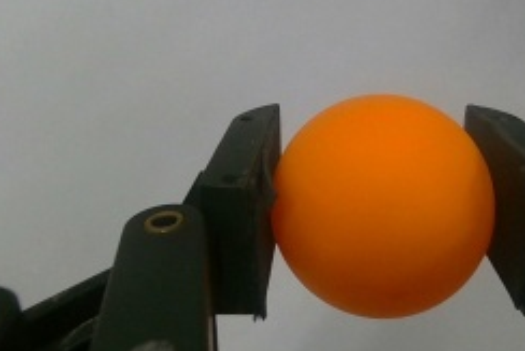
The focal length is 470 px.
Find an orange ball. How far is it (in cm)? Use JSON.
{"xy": [384, 212], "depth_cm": 8.0}
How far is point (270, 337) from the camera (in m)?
0.209
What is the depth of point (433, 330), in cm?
22.1
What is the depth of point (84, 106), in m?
0.238
